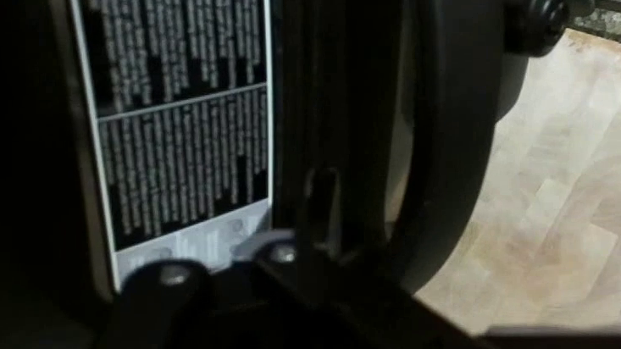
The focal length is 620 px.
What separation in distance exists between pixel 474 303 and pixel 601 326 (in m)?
0.11

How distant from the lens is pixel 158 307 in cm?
10.5

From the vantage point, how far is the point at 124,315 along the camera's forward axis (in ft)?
0.34

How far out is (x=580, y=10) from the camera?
0.62m

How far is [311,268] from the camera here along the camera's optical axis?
0.11m

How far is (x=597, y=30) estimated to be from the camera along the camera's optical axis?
0.64 metres

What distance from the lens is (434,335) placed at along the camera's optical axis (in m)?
0.09

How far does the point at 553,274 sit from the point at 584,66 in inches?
8.04

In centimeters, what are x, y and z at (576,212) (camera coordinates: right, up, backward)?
(23.0, -3.3, -51.6)

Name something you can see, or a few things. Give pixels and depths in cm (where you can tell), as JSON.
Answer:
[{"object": "wooden cutting board", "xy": [603, 185], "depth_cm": 51.0}, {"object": "curved black handle", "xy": [455, 41]}]

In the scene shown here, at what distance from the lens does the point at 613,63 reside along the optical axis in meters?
0.55

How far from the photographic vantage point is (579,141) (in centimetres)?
53.6

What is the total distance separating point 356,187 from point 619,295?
0.38 metres

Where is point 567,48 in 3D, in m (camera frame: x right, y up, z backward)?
(0.252, 0.124, -0.580)
